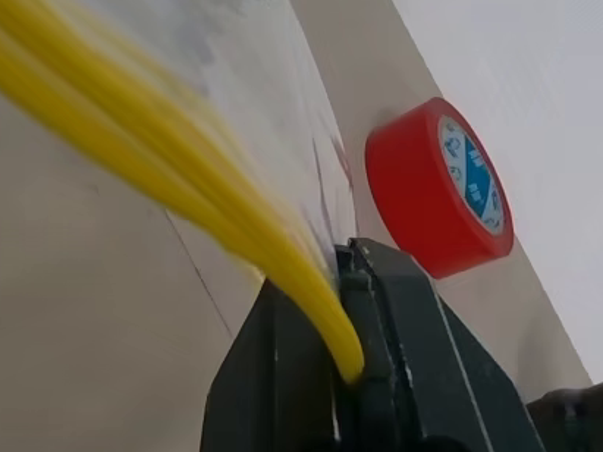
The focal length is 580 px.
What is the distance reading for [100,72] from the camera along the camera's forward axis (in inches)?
2.30

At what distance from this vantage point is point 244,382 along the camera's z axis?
6.5 centimetres

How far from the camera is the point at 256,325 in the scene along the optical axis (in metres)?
0.071

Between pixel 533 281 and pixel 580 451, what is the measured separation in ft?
0.732

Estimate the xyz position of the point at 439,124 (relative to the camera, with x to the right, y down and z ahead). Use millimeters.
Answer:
(88, -66, 371)

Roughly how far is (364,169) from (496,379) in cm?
31.1

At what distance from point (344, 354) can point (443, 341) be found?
12mm

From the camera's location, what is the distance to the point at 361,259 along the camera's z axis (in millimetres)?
81

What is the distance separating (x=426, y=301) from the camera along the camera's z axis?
0.235 feet

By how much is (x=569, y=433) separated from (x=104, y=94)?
0.397 meters

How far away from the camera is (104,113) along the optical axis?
0.059 meters

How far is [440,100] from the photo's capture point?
388 millimetres

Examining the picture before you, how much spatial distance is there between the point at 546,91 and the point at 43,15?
2.245ft

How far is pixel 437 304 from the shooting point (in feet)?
0.235

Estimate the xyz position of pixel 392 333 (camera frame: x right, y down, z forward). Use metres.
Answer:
(0.010, 0.012, 0.067)

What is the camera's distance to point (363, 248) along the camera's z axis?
8.3 cm

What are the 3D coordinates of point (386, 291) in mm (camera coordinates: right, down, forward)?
(10, 8, 72)
